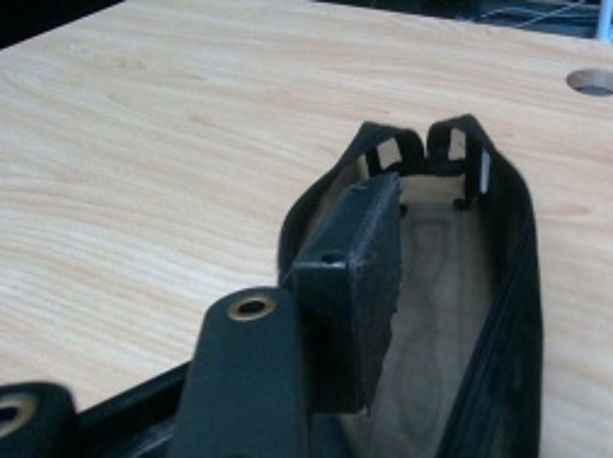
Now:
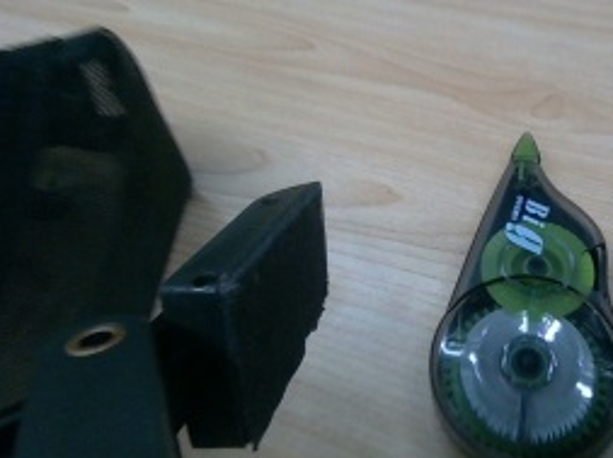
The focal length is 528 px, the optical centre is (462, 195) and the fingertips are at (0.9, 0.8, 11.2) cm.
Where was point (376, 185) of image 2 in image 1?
[575, 205]
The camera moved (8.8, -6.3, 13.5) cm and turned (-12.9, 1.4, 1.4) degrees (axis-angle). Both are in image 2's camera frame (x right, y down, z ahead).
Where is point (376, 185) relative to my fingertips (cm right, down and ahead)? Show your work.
Match in image 1: (575, 205)
Lens distortion: small
Corrected for the turn = (575, 205) rotated by (12.9, -1.4, -1.4) degrees = (563, 82)
Disparity in x = 563 - 376 = 187 px
Pixels from centre = 563 - 462 = 101 px
Depth = (focal length × move right - pixels from centre × move ahead) / disparity = (528 × 8.8 - 101 × 13.5) / 187 = (4646.4 - 1363.5) / 187 = 3282.9 / 187 = 17.6 cm
Right of the camera = (x - centre x) × depth / focal length = (376 - 462) × 17.6 / 528 = -2.9 cm
Down from the camera = (y - centre y) × depth / focal length = (185 - 195) × 17.6 / 528 = -0.3 cm
From the fingertips = (right, down, depth) - fingertips = (-2.9, -0.3, 17.6) - (0.9, 0.8, 11.2) = (-3.8, -1.1, 6.4) cm
Between the fingers? no
